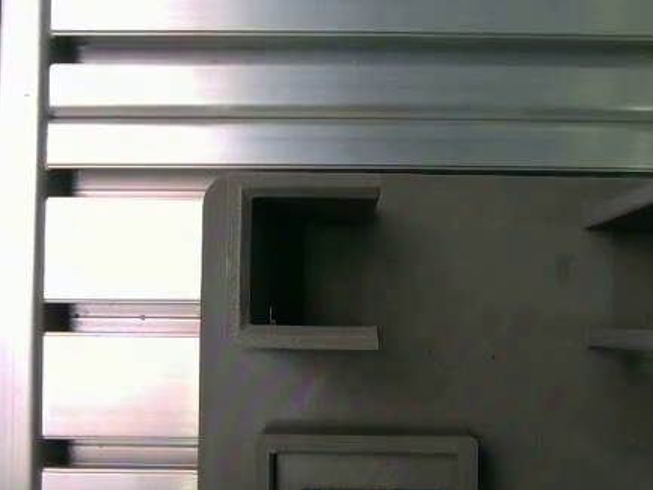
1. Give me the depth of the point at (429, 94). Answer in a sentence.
The photo places the point at (429, 94) at a depth of 182 millimetres.
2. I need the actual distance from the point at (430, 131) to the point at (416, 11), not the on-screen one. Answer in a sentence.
The 3D distance between the point at (430, 131) and the point at (416, 11) comes to 36 millimetres.
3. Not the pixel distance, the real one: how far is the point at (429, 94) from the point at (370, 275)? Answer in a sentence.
Measured point to point, the point at (429, 94) and the point at (370, 275) are 58 millimetres apart.
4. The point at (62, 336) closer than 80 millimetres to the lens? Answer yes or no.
No
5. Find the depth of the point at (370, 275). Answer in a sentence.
The camera sees the point at (370, 275) at a depth of 168 millimetres.
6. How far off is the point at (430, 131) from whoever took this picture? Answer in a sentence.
Relative to the camera, the point at (430, 131) sits at a depth of 180 millimetres.
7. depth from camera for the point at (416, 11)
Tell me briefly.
The point at (416, 11) sits 183 millimetres from the camera.
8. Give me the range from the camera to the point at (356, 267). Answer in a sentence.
The camera sees the point at (356, 267) at a depth of 169 millimetres.
